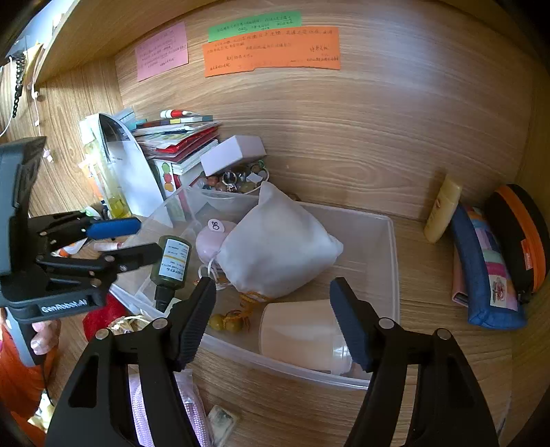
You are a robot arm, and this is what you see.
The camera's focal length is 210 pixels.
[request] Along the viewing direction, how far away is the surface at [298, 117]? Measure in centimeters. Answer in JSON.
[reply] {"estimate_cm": 27.2}
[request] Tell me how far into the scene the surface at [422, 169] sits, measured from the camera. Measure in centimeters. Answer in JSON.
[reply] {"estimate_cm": 24.2}
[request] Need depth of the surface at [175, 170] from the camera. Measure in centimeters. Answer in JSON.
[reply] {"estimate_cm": 27.7}
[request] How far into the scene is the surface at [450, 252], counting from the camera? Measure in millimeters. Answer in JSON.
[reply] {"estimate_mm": 234}
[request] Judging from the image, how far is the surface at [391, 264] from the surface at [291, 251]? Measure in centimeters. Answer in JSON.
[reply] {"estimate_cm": 8.8}
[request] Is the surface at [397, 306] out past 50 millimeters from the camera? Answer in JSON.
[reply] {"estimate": true}
